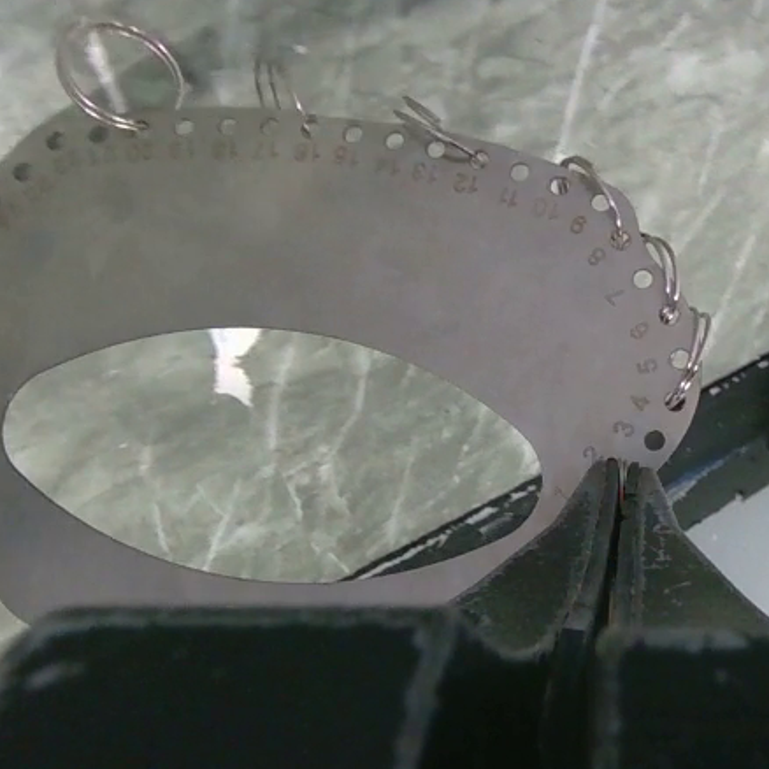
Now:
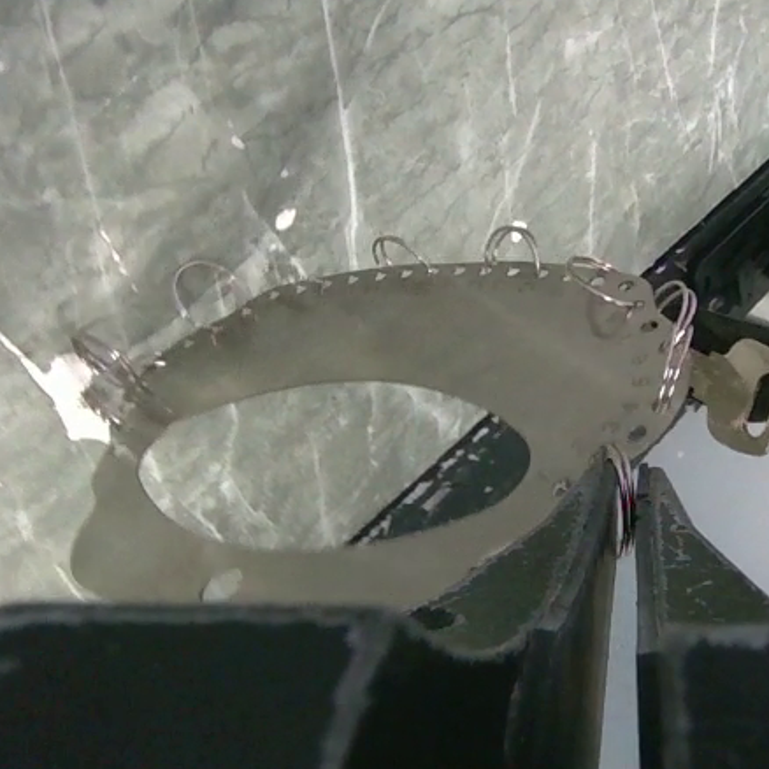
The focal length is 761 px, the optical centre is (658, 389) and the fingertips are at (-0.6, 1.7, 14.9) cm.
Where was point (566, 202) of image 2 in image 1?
[708, 284]
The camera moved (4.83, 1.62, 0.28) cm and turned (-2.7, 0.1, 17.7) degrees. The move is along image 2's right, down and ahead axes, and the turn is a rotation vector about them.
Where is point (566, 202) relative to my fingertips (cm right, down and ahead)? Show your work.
Same point in image 1: (708, 284)
Lens distortion: small
Corrected for the turn = (708, 284) rotated by (2.7, -0.1, -17.7) degrees = (667, 238)
Disparity in x = 667 - 566 = 101 px
Pixels from centre = 667 - 658 = 9 px
Depth = (focal length * move right - pixels from centre * move ahead) / disparity = (761 * 4.83 - 9 * 0.28) / 101 = (3675.63 - 2.52) / 101 = 3673.11 / 101 = 36.4 cm
Right of the camera = (x - centre x) * depth / focal length = (566 - 658) * 36.4 / 761 = -4.4 cm
Down from the camera = (y - centre y) * depth / focal length = (202 - 389) * 36.4 / 761 = -8.9 cm
Offset = (right, down, depth) - fingertips = (-4.4, -8.9, 36.4) - (-0.6, 1.7, 14.9) = (-3.8, -10.6, 21.5) cm
Between the fingers? no
